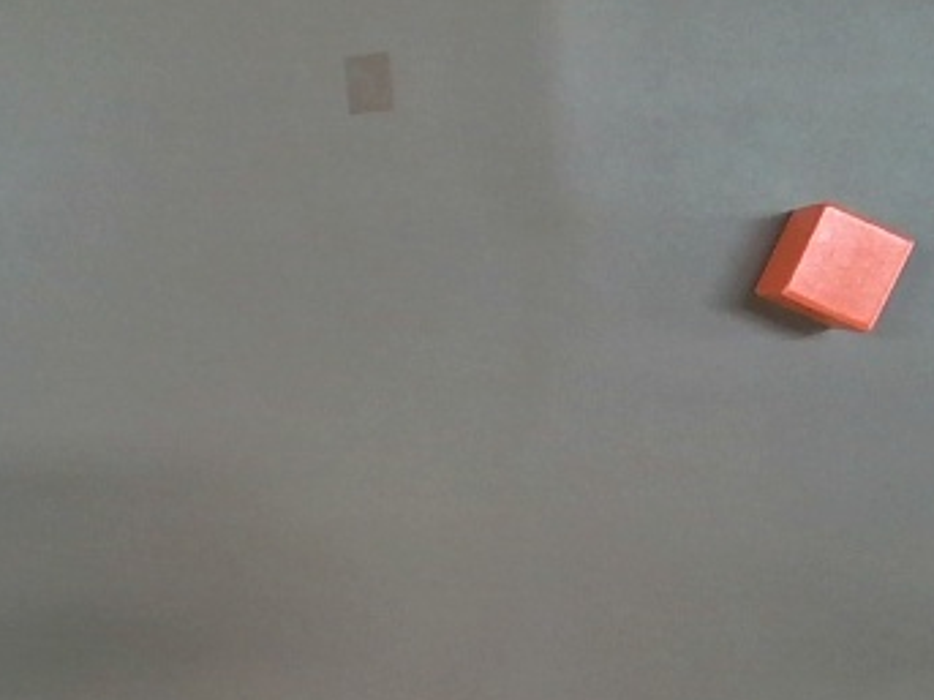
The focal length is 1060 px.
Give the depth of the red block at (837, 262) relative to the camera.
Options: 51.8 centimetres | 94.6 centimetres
51.8 centimetres
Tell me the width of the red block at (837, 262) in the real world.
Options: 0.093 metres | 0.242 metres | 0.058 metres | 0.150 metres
0.058 metres
